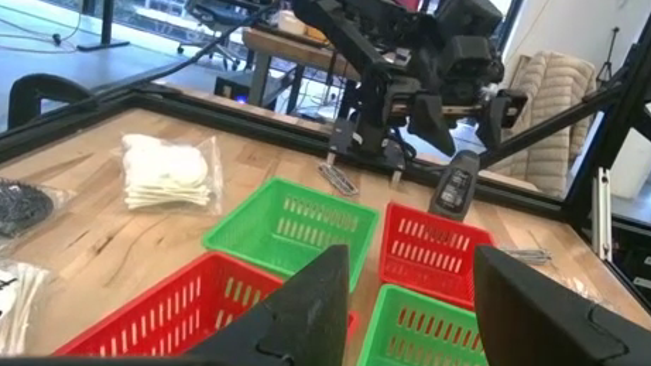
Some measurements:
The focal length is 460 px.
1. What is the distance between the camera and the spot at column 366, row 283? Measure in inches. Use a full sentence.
The z-distance from the camera to the spot at column 366, row 283 is 17.1 in.
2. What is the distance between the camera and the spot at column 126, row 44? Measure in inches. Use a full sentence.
The z-distance from the camera to the spot at column 126, row 44 is 184.9 in.
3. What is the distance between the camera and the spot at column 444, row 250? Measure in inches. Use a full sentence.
The z-distance from the camera to the spot at column 444, row 250 is 19.3 in.
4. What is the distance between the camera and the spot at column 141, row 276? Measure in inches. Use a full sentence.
The z-distance from the camera to the spot at column 141, row 276 is 14.7 in.
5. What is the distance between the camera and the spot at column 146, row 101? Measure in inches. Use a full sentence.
The z-distance from the camera to the spot at column 146, row 101 is 28.8 in.
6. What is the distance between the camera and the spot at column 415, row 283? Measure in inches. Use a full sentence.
The z-distance from the camera to the spot at column 415, row 283 is 17.8 in.
